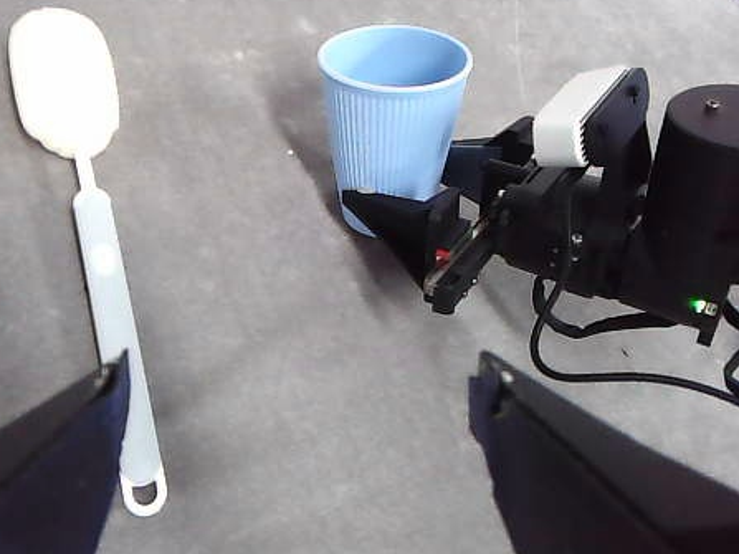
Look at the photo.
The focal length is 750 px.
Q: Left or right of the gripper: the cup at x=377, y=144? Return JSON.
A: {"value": "right"}
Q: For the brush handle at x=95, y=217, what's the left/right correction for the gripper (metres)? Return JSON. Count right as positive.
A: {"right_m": -0.109}
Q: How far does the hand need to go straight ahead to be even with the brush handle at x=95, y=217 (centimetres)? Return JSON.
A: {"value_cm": 26.2}
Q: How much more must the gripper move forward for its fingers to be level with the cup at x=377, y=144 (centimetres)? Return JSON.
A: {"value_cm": 29.4}
